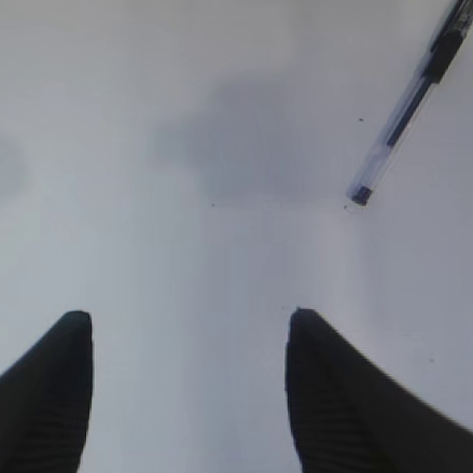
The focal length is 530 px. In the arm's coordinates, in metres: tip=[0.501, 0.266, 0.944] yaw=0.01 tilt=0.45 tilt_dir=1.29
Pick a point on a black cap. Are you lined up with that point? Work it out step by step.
Black cap: at (463, 16)
Spot straight below the gripper: (143, 285)
Offset right in the image ≈ 0.182 m
Offset up in the image ≈ 0.154 m
Image right, in the arm's axes = (cos(yaw), sin(yaw)) = (cos(0.01), sin(0.01)) = (1.000, 0.010)
Image up, in the arm's axes = (-sin(yaw), cos(yaw)) = (-0.010, 1.000)
Move = offset right * image right + offset up * image up = 0.182 * (1.000, 0.010) + 0.154 * (-0.010, 1.000) = (0.180, 0.156) m
New position = tip + move = (0.501, 0.266) + (0.180, 0.156) = (0.681, 0.422) m
Distance to move = sqrt(0.180^2 + 0.156^2) = 0.238 m
Lined up (within 0.02 m)? 0.238 >= 0.02, so no
